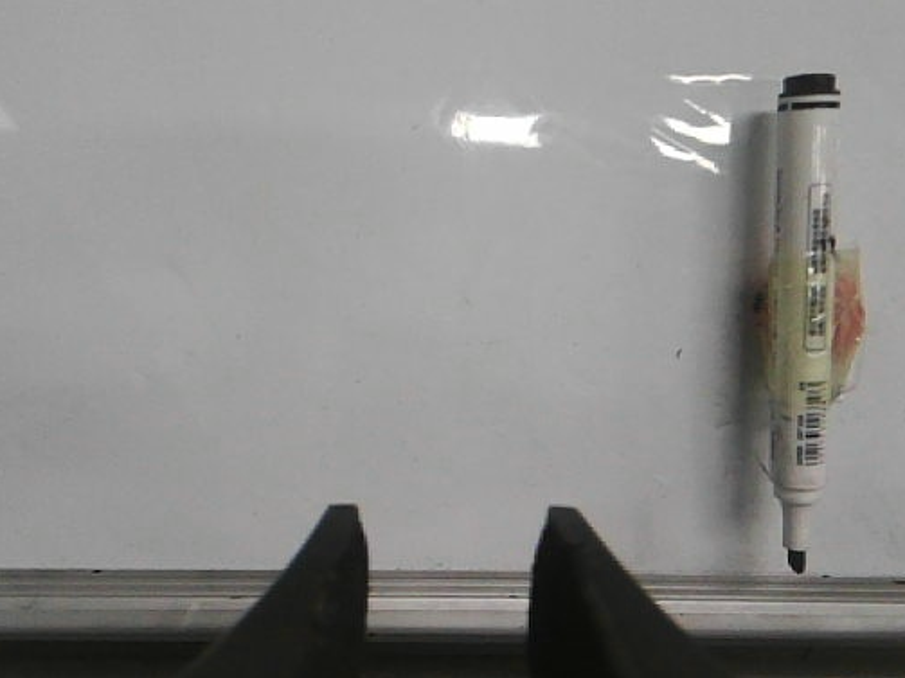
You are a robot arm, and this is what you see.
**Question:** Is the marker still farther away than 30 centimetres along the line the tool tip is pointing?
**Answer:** no

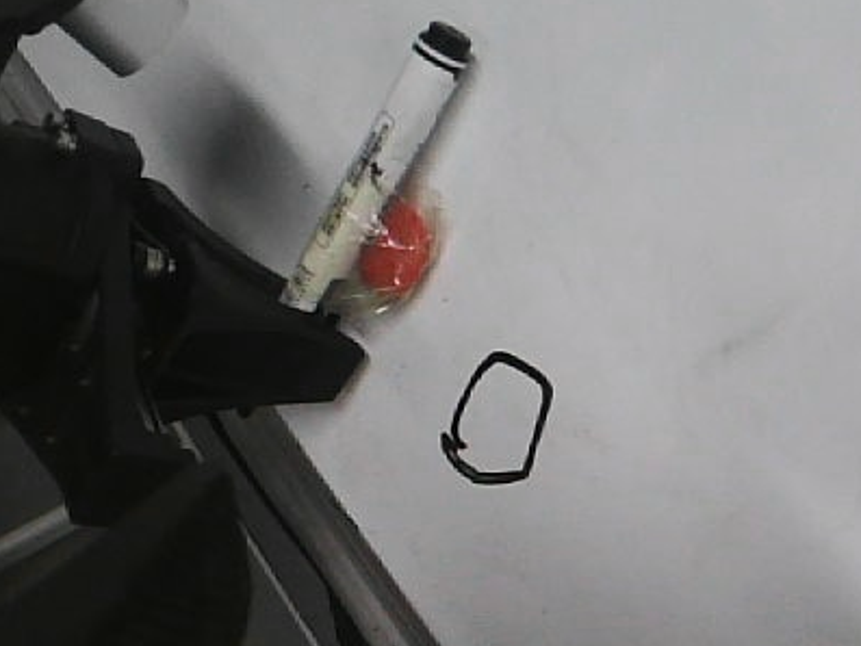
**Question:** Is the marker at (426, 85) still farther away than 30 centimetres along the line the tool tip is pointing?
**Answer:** no

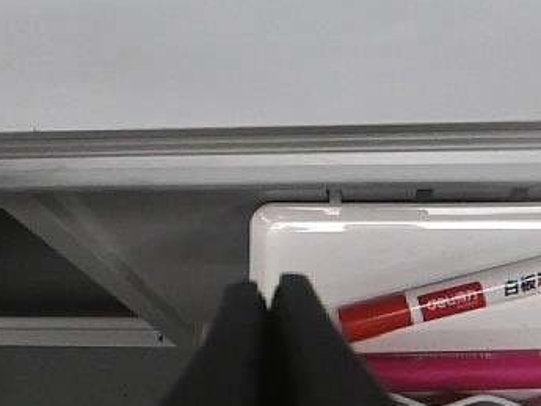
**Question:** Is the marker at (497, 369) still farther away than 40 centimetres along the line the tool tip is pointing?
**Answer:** no

